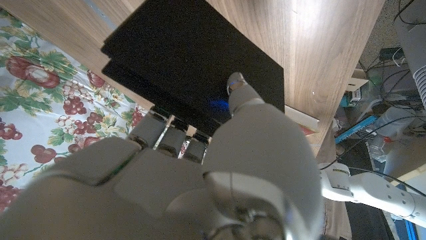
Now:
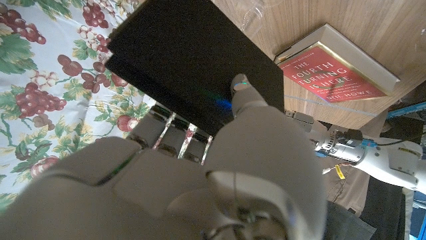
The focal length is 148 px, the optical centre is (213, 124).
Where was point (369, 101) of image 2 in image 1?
[309, 136]
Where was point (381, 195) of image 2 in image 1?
[364, 217]
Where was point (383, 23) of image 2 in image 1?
[290, 90]
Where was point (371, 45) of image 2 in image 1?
[290, 102]
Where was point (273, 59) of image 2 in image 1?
hidden
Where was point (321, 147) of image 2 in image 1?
hidden
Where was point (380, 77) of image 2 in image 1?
[305, 120]
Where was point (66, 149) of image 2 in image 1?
out of view
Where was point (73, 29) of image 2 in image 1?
[51, 120]
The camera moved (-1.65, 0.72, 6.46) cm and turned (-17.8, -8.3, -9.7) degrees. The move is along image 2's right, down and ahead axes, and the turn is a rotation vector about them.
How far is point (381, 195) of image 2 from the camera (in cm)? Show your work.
Match in image 1: (364, 217)
Lens distortion: small, but non-square pixels can throw off triangulation
Depth ≈ 137.3 cm
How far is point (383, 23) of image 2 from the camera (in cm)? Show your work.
Match in image 1: (290, 90)
Lens distortion: small, but non-square pixels can throw off triangulation
Depth ≈ 25.4 cm
